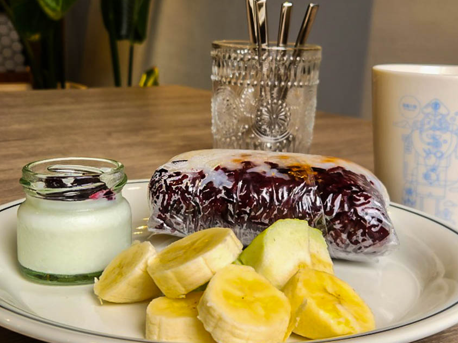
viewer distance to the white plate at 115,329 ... 15.7 inches
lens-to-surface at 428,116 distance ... 20.6 inches
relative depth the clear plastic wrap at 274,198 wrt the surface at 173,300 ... 3.6 inches
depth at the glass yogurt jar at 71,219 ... 17.2 inches
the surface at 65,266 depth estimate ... 17.1 inches
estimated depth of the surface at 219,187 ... 19.4 inches
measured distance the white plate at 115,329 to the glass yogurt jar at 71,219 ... 2.5 inches
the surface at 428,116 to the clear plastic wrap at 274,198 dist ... 4.1 inches
